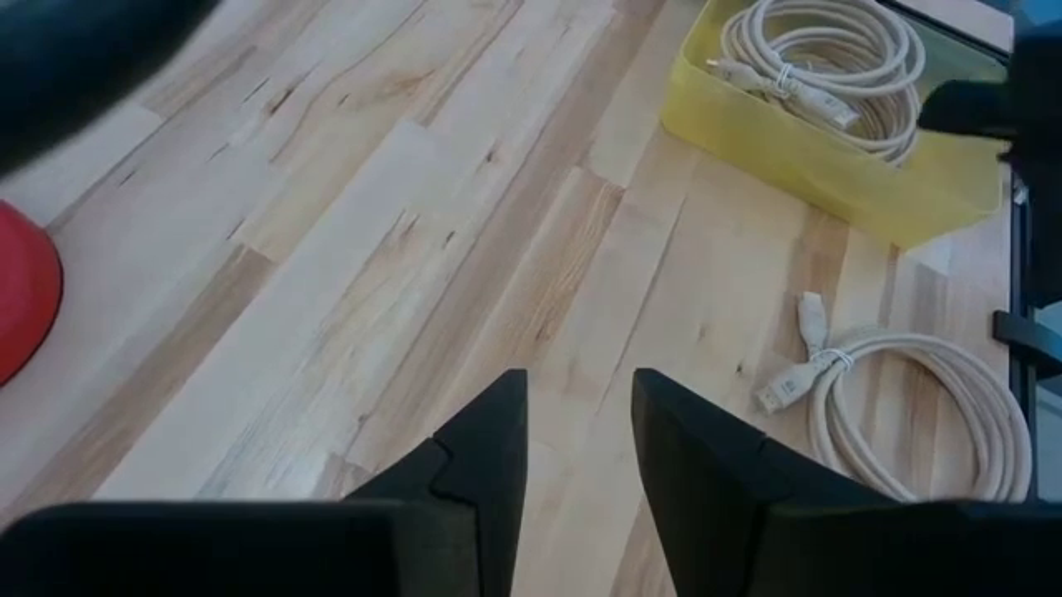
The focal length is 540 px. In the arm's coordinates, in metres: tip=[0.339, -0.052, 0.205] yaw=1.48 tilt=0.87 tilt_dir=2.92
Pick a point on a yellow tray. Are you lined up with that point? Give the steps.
Yellow tray: pixel (913, 201)
Spot straight below the gripper: (495, 527)
Error right in the image ≈ 0.301 m
Error up in the image ≈ 0.222 m
Image right, in the arm's axes = (cos(yaw), sin(yaw)) = (cos(1.48), sin(1.48)) = (0.091, 0.996)
Image up, in the arm's axes = (-sin(yaw), cos(yaw)) = (-0.996, 0.091)
Move = error right × image right + error up × image up = 0.301 × (0.091, 0.996) + 0.222 × (-0.996, 0.091) = (-0.194, 0.320) m
New position = tip + move = (0.339, -0.052) + (-0.194, 0.320) = (0.145, 0.268) m
Distance to move = √((-0.194)² + 0.320²) = 0.374 m
Lined up (within 0.02 m)? 0.374 ≥ 0.02, so no
